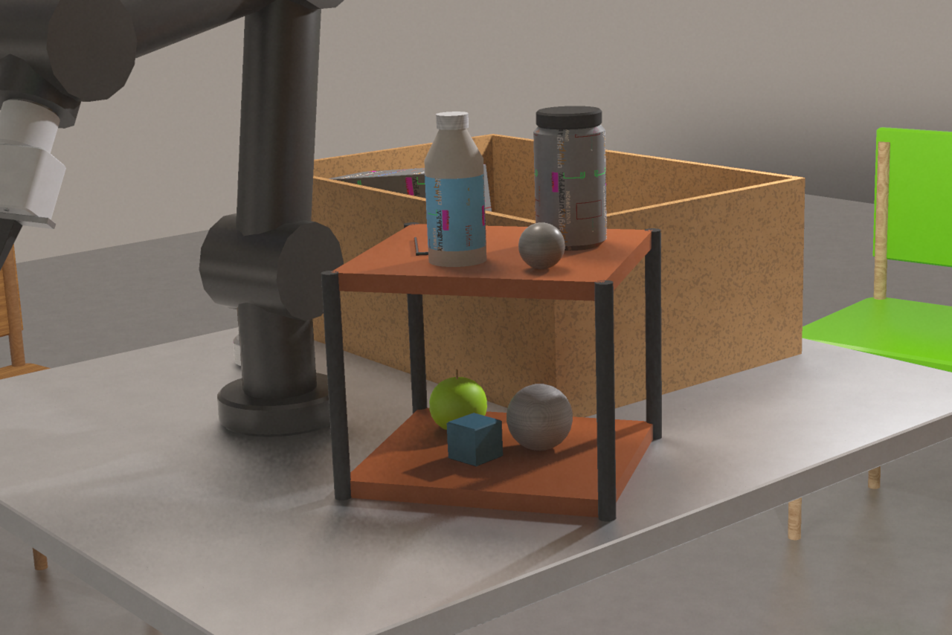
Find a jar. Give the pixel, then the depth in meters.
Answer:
(571,174), 1.502 meters

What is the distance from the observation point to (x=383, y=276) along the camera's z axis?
1456mm

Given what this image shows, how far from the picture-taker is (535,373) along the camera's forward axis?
1729mm

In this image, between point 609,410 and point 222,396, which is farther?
point 222,396

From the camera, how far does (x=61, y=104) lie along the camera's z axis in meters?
1.46

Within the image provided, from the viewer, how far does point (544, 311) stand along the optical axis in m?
1.70

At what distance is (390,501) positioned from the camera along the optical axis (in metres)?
1.51

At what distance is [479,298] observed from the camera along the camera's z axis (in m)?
1.78

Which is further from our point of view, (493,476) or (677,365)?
(677,365)

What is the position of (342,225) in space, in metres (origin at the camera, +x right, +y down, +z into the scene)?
(-0.168, -0.116, 1.985)

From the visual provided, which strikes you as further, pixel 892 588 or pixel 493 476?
pixel 892 588

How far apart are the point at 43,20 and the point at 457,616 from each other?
0.65 meters

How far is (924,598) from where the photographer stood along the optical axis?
3.13 metres

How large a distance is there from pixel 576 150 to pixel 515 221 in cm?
22.4

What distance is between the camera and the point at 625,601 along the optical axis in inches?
124.57

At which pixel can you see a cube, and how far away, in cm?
(474, 439), 153.8 cm

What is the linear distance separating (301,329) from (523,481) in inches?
13.93

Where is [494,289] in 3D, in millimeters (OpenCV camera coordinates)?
(17, -25, 1427)

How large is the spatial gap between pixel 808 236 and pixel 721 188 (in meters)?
4.62
